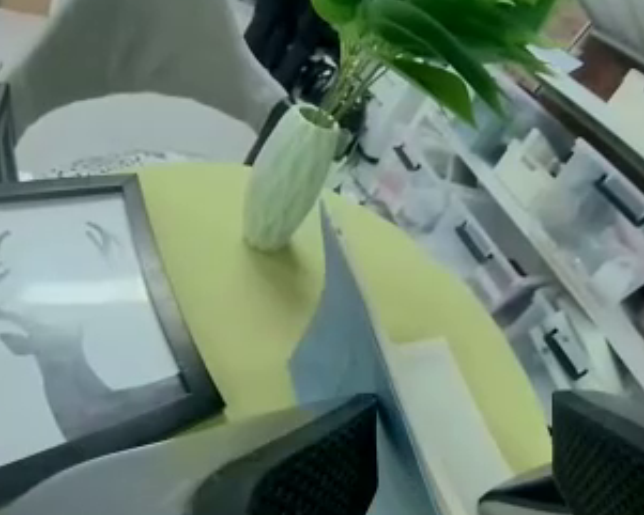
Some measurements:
A string stretched from the point at (488, 184) to the point at (206, 95) would measure 0.897m.
From the viewpoint of this photo, the point at (200, 424) is 0.195m away.
Judging by eye, the point at (343, 462) is 0.081m from the camera.
The depth of the point at (527, 159) is 0.855m.
The straight-line distance between the point at (527, 159) and the point at (360, 139) is 1.272m.
The point at (206, 95) has a depth from the camera of 0.672m.
The distance from the point at (343, 462) to the point at (200, 424) is 0.146m.
Of the point at (360, 139) and the point at (621, 272), the one nearer the lens is the point at (621, 272).
